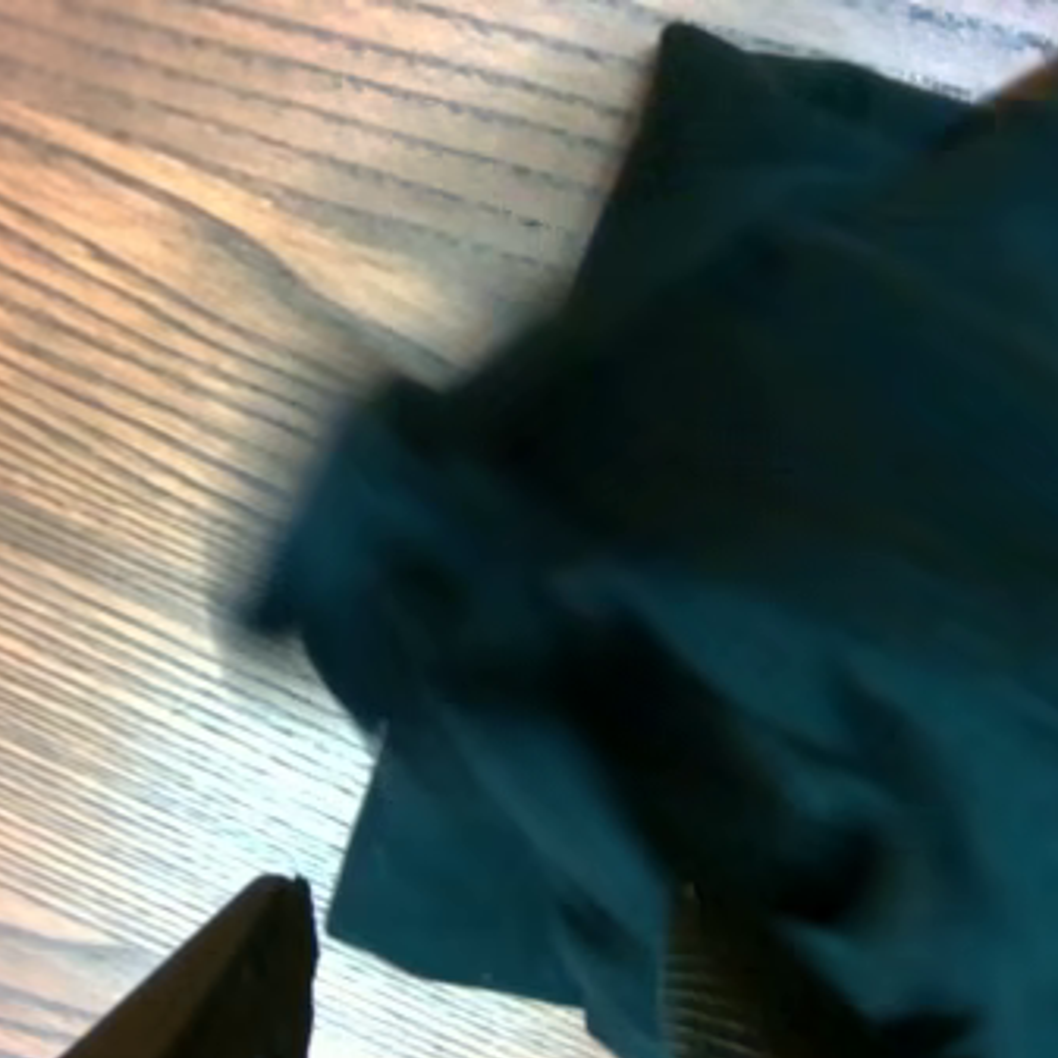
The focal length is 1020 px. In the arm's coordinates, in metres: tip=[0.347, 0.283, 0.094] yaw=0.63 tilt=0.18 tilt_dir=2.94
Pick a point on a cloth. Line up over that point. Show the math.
Cloth: at (902, 598)
Spot straight below the gripper: (549, 602)
Offset right in the picture ~ 0.059 m
Offset up in the picture ~ 0.005 m
Picture right, in the arm's axes = (cos(yaw), sin(yaw)) = (cos(0.63), sin(0.63)) = (0.808, 0.589)
Picture up, in the arm's axes = (-sin(yaw), cos(yaw)) = (-0.589, 0.808)
Move = offset right * picture right + offset up * picture up = 0.059 * (0.808, 0.589) + 0.005 * (-0.589, 0.808) = (0.045, 0.039) m
Goal = tip + move = (0.347, 0.283) + (0.045, 0.039) = (0.392, 0.322) m
Length of the move = sqrt(0.045**2 + 0.039**2) = 0.060 m
Lined up before moving (within 0.02 m)? 0.060 >= 0.02, so no
